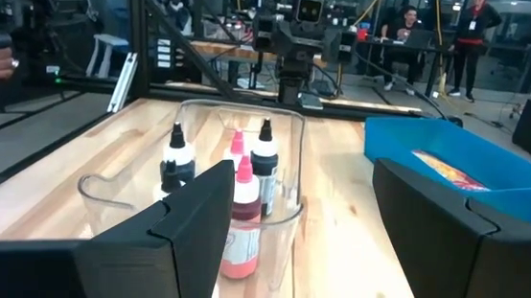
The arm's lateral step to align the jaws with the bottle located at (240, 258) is 4.9 cm to the left.
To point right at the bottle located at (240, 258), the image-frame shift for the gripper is down.
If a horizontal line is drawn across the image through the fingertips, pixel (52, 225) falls below it.
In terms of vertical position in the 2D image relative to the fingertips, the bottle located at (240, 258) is further down.
